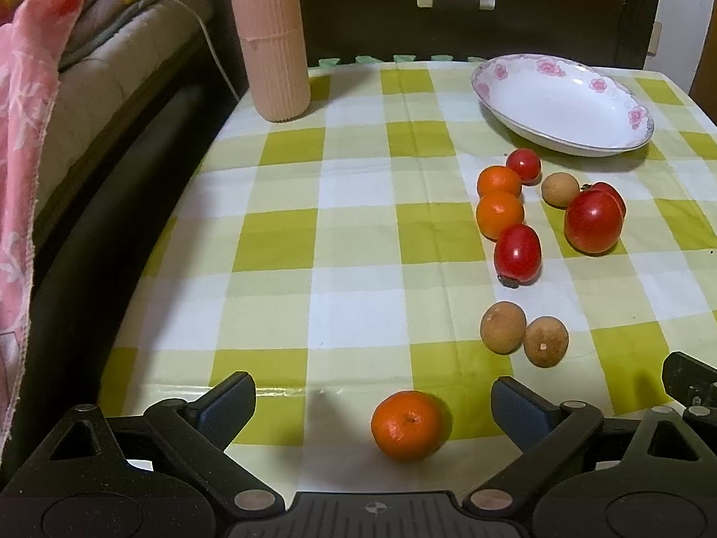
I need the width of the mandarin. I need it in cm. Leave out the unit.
3.3
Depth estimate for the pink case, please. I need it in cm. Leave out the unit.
28.2
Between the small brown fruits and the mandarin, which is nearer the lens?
mandarin
